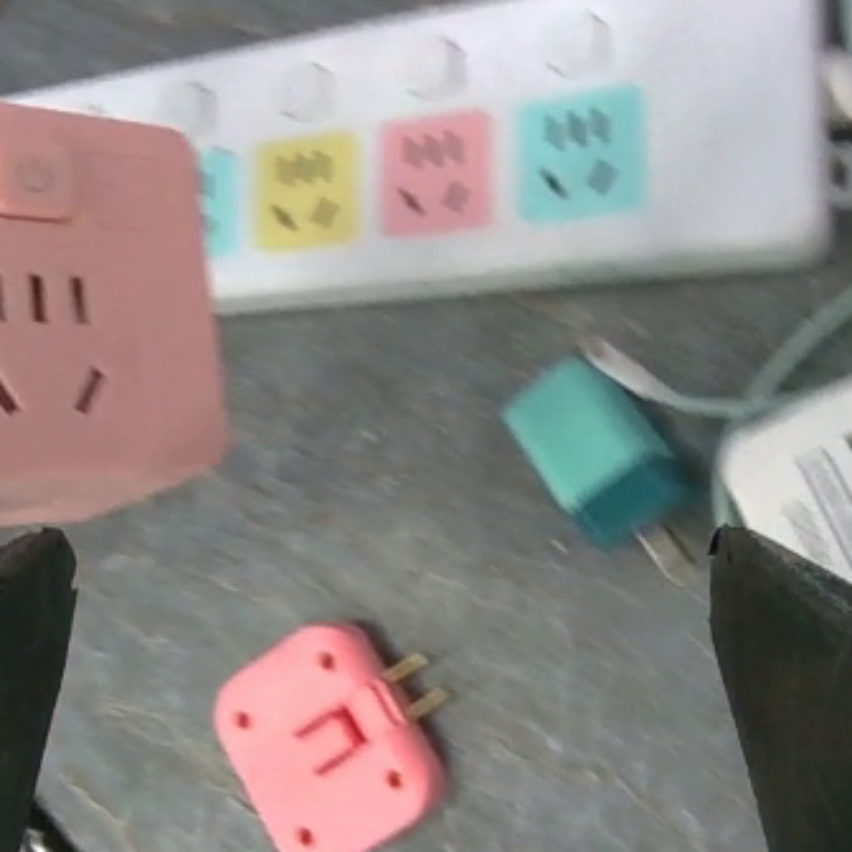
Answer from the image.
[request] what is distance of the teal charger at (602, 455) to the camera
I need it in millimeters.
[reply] It's roughly 273 millimeters from the lens.
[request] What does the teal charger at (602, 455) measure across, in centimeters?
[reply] roughly 3.0 centimeters
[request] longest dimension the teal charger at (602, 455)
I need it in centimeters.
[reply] I make the teal charger at (602, 455) about 4.6 centimeters.
